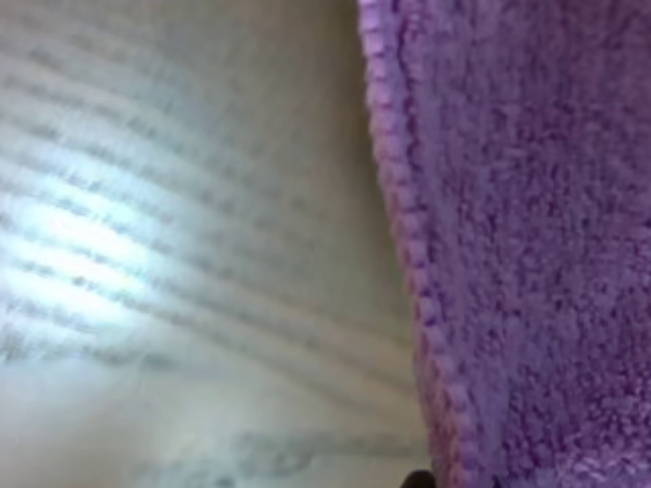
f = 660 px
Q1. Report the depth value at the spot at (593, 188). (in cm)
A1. about 13.6 cm

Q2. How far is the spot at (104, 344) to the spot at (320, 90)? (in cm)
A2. about 7.4 cm

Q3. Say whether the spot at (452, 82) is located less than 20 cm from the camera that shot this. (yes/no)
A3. yes

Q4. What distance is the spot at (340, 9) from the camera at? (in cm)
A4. about 13.4 cm

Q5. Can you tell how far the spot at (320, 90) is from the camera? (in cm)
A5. about 13.9 cm

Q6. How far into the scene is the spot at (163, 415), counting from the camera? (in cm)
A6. about 16.4 cm

